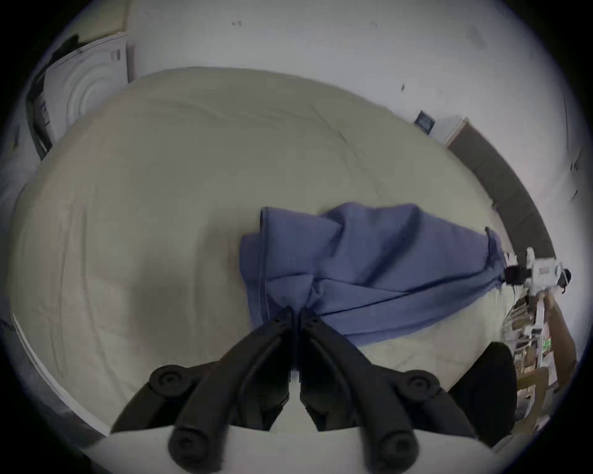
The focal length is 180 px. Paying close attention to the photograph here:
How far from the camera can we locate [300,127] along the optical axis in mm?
229

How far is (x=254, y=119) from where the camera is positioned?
0.213 meters

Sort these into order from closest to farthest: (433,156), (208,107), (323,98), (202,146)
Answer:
(202,146), (208,107), (323,98), (433,156)

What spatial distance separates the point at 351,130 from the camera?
28.9cm

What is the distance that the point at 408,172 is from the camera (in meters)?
0.275

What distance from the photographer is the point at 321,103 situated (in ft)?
1.107

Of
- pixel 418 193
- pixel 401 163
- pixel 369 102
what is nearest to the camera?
pixel 418 193

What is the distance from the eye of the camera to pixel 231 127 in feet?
0.627

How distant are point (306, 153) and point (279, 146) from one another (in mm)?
34

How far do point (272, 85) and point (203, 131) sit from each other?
0.329 metres

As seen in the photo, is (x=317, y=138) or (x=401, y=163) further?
(x=401, y=163)

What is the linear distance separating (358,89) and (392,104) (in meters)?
0.246

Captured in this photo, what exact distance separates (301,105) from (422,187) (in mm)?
290

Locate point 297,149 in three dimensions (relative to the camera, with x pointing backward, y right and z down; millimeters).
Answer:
(-197, 1, -108)

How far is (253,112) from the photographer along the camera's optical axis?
22.3cm

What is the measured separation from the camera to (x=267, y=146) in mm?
188

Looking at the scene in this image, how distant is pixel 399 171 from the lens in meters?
0.262

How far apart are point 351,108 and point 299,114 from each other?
10.94 inches

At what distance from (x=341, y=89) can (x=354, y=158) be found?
28.58 inches

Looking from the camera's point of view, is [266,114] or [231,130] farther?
[266,114]

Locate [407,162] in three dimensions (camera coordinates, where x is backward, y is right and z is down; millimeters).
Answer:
(-306, 239, -162)

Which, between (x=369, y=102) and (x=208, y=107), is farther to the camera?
(x=369, y=102)

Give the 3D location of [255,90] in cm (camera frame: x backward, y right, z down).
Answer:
(-29.0, -9.1, -32.4)
